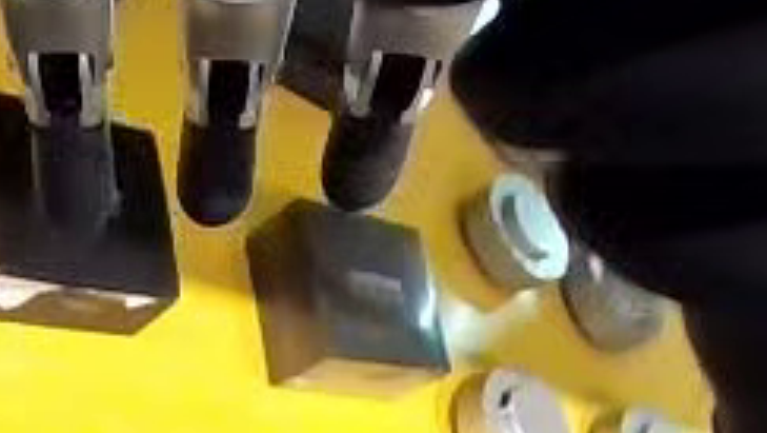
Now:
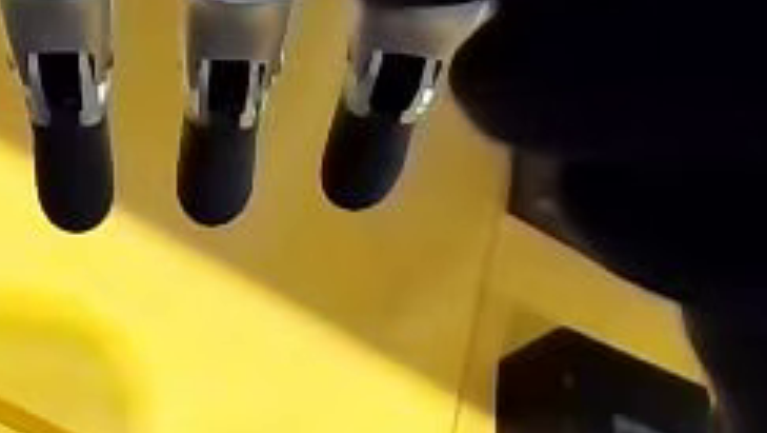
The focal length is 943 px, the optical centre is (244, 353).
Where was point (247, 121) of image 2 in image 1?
on the gripper
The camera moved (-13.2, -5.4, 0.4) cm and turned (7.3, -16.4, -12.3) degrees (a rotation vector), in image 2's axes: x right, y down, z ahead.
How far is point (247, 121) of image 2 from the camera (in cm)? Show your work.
In image 1: it moves with the camera, so can't triangulate
Depth by eye ~ 14.8 cm
